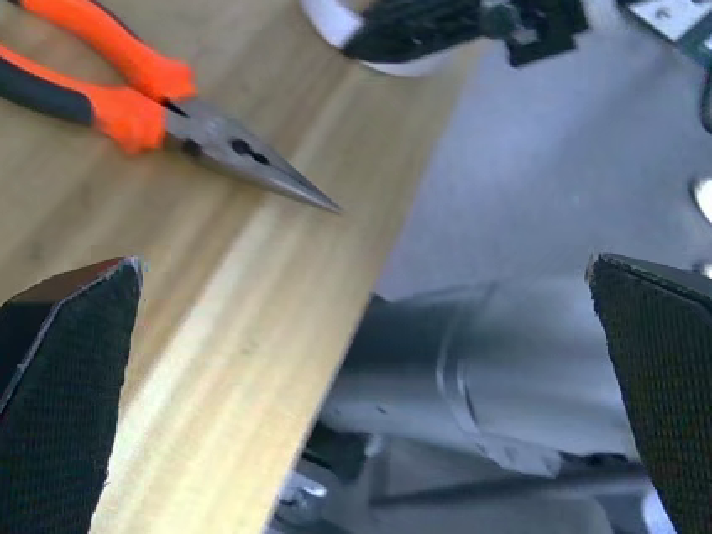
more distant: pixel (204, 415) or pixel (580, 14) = pixel (580, 14)
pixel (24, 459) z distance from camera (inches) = 2.5
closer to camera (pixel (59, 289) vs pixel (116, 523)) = pixel (59, 289)
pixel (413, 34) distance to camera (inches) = 11.6
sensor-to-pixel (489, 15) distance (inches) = 10.1
